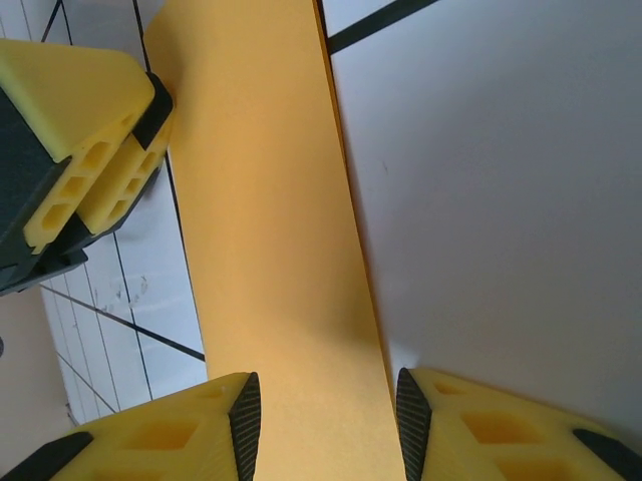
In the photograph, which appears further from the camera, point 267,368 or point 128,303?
point 128,303

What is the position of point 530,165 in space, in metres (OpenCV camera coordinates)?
(0.035, -0.013, 0.066)

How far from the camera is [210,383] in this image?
8.3 cm

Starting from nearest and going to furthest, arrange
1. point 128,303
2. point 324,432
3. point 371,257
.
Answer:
point 371,257
point 324,432
point 128,303

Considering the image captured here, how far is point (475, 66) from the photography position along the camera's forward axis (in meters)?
0.069

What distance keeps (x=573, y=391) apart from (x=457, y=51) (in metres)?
0.064

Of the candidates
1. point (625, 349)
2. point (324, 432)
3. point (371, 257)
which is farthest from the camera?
point (324, 432)

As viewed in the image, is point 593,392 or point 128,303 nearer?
point 593,392

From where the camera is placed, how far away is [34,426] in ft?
1.906

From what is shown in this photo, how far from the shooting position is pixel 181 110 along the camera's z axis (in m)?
0.150

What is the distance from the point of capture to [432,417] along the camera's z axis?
0.067 metres

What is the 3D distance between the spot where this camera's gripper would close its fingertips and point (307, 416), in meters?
0.044

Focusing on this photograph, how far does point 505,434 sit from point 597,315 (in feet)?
0.086

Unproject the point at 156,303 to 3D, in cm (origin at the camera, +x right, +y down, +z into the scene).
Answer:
(-8.8, 3.2, 21.3)

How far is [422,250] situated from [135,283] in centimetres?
20.0

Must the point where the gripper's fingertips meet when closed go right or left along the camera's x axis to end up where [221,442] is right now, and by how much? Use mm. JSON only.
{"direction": "left", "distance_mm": 18}

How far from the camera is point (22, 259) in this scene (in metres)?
0.119

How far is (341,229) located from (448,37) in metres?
0.049

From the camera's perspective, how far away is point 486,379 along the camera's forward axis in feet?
0.264

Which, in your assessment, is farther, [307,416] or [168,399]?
[307,416]

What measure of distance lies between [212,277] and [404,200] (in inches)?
3.87

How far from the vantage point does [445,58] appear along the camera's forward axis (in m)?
0.073

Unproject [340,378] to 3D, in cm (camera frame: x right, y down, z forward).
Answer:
(0.6, 3.8, 11.4)

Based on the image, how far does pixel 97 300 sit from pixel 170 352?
0.138 meters

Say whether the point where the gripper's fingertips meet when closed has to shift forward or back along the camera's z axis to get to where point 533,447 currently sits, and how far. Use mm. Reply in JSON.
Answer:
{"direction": "back", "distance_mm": 35}

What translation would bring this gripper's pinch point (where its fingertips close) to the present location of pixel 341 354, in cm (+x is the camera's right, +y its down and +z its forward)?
(0.4, -0.4, 1.8)

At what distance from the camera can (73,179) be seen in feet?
0.394
